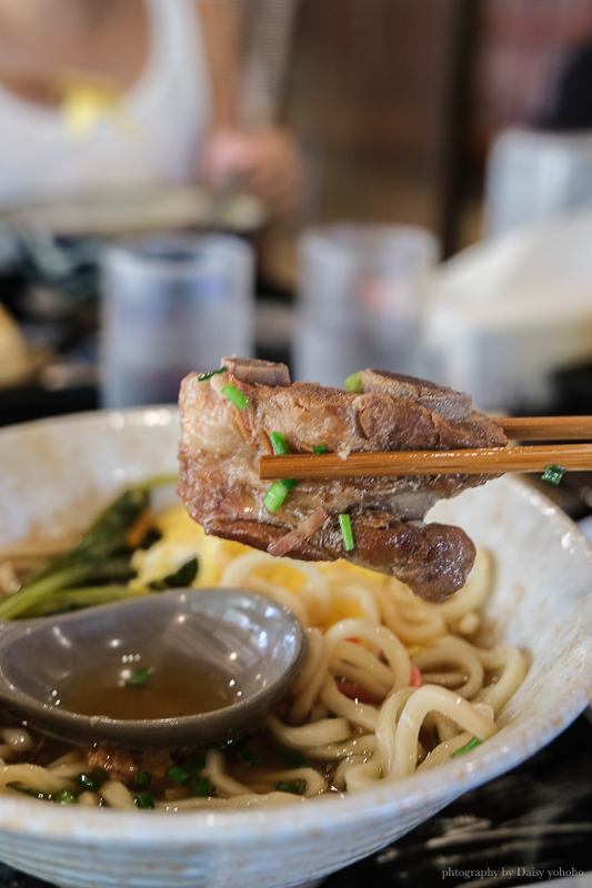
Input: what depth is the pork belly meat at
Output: 11.6 inches
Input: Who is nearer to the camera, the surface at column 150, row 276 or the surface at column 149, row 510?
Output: the surface at column 149, row 510
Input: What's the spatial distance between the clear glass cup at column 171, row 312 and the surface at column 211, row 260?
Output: 1.3 inches
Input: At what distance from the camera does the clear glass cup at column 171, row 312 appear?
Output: 20.6 inches
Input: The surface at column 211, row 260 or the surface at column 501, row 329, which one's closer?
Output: the surface at column 211, row 260
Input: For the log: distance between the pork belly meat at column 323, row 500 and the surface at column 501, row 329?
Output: 13.6 inches
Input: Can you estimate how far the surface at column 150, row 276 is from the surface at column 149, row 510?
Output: 5.3 inches
